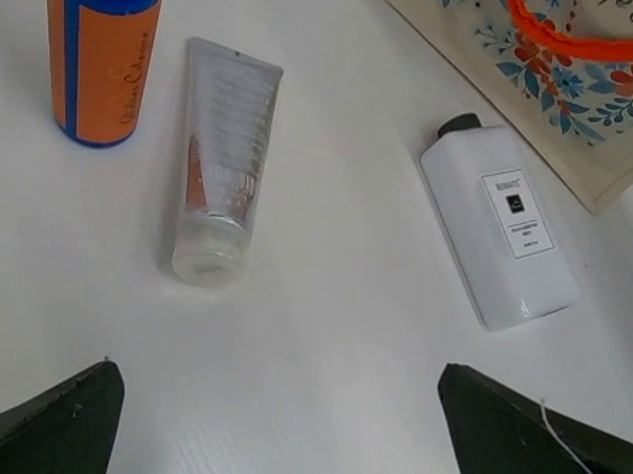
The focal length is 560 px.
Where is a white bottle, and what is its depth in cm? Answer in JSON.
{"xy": [514, 267], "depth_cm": 42.5}
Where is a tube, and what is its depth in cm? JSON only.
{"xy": [230, 84], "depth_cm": 41.3}
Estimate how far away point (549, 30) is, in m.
0.407
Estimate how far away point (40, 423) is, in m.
0.101
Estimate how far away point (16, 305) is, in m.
0.328
